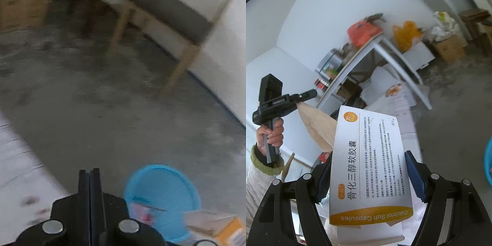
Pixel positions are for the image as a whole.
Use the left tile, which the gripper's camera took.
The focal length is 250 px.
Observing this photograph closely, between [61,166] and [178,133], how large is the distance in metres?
0.614

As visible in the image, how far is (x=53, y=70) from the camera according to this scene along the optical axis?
46.04 inches

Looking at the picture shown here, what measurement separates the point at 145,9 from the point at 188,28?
207mm

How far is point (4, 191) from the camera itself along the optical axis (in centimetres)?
32.5

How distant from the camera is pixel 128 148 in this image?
1.063 meters

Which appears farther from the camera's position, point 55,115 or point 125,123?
point 125,123

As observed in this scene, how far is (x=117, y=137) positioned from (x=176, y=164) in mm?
298

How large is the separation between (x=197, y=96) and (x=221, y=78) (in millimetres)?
194

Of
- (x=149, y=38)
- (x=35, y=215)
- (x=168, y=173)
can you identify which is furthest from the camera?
(x=149, y=38)

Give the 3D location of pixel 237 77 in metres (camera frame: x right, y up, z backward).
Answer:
(0.698, 0.267, -1.371)

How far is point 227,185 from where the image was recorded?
3.773 feet

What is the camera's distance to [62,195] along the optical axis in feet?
1.253

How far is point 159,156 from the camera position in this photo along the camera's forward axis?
1097 mm

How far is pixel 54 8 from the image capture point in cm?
151.6

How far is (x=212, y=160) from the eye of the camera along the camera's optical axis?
1.205m

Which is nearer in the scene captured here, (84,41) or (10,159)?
(10,159)

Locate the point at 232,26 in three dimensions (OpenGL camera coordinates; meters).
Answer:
(0.640, 0.535, -1.242)
